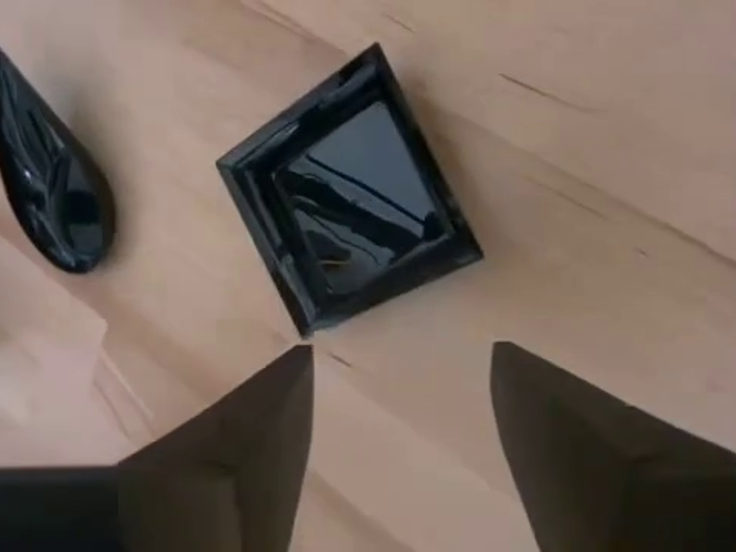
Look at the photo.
Prompt: What's the z-distance of the teardrop plate seen at (x=39, y=158) from the camera? (Unit: centimeters) Reply in plain English.
Response: From the viewpoint of this photo, the teardrop plate seen at (x=39, y=158) is 18.6 centimeters away.

Prompt: Depth to the square mini plate seen at (x=351, y=189), please. (Unit: centimeters) Reply in plain English.
Response: The distance from the camera to the square mini plate seen at (x=351, y=189) comes out to 15.1 centimeters.

Prompt: Is the spot at (x=103, y=394) nearer to the point the photo was taken from than the spot at (x=281, y=52)?
Response: No

